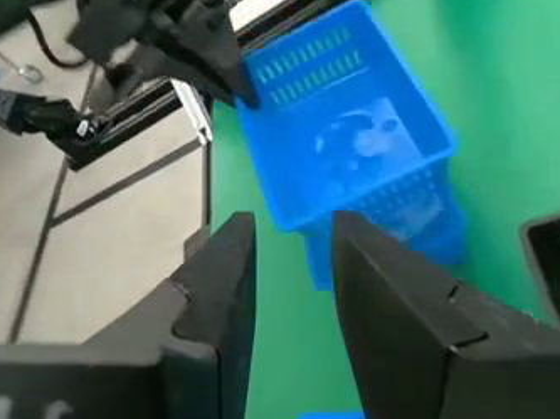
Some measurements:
**Is the tool center point of the end effector to the right of the blue basket at x=347, y=133? Write 1 for yes and 0 for no.**
0

**Would a 0.7 m advance of the gripper leave its fingertips short of the spot where they're even with the blue basket at x=347, y=133? Write 1 for yes and 0 for no.**
0

